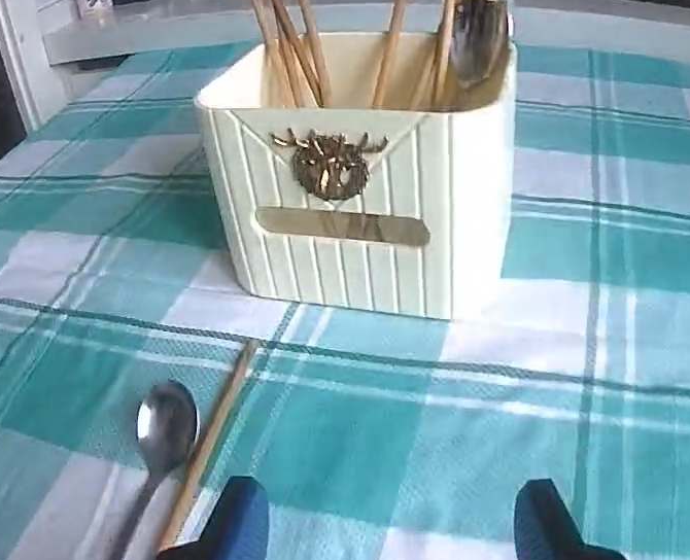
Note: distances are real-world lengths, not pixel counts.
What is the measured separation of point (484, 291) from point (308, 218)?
10.5cm

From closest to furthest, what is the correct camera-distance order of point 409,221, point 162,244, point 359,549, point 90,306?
1. point 359,549
2. point 409,221
3. point 90,306
4. point 162,244

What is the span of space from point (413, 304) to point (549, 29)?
0.473 meters

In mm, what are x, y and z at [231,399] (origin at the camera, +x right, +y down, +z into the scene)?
(-59, 61, 318)

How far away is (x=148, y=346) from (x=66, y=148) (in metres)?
0.361

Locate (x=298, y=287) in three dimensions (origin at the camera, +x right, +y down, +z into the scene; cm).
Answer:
(-2.7, 0.4, 36.8)

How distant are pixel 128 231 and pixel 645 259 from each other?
0.369 meters

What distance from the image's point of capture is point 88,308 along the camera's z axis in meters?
0.397

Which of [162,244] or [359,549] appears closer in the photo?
[359,549]

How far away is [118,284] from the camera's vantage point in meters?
0.414

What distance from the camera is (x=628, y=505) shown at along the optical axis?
9.60 inches

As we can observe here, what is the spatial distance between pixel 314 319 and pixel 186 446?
0.111m

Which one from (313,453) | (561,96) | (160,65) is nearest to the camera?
(313,453)

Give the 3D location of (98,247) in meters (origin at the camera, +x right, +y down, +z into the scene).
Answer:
(-0.186, -0.026, 0.453)

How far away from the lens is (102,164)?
1.878ft

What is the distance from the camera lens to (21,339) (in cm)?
38.2

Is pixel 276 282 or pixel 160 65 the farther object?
pixel 160 65

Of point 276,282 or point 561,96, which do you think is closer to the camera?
point 276,282

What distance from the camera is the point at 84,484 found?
0.287 m

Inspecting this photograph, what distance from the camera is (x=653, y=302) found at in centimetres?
34.1

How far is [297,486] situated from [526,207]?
0.854 ft

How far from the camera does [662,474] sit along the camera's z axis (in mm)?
253

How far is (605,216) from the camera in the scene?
41.3 cm
